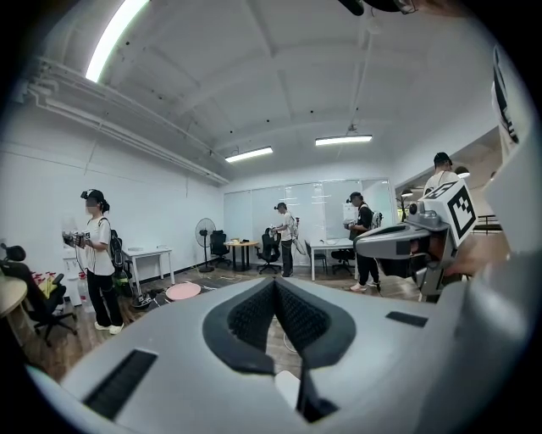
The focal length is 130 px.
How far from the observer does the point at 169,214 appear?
103.08 inches

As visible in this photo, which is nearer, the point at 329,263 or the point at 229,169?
the point at 329,263

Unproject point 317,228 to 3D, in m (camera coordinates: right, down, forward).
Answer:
(1.225, 0.330, 3.337)

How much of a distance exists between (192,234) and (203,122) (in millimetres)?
2966

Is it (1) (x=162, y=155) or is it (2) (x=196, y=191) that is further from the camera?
(2) (x=196, y=191)

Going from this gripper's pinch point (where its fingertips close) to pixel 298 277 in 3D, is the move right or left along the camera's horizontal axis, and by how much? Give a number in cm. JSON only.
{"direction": "right", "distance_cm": 57.5}

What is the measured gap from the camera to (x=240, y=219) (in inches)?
158.79

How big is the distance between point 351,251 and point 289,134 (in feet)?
10.89

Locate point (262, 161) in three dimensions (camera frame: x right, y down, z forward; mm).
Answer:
(-316, -1775, 3934)

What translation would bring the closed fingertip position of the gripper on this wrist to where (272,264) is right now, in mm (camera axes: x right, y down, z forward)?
(2, 1267, 3223)

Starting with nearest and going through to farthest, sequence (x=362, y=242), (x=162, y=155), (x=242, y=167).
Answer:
(x=362, y=242)
(x=162, y=155)
(x=242, y=167)

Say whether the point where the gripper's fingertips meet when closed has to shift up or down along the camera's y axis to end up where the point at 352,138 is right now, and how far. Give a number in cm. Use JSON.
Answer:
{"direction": "up", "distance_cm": 159.2}

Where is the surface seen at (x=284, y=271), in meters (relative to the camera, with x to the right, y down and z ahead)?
(0.283, 1.203, 2.631)

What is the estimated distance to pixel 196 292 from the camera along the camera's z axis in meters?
0.72

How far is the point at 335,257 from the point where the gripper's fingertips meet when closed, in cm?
311.0

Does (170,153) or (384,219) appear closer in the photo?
(170,153)

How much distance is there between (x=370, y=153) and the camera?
9.838 ft

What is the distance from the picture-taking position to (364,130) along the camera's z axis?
2520 mm

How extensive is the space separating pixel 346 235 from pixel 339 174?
5.579 feet

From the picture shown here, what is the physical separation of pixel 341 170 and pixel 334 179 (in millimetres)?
351

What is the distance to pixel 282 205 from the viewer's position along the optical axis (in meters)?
2.75

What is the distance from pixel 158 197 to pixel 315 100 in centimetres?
406.7

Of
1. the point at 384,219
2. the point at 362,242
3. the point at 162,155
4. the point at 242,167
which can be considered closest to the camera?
the point at 362,242

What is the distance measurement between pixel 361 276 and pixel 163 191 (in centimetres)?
443.0

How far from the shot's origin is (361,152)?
308.3 centimetres

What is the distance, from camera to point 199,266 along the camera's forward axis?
3296 millimetres

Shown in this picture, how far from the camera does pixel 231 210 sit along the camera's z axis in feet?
13.63
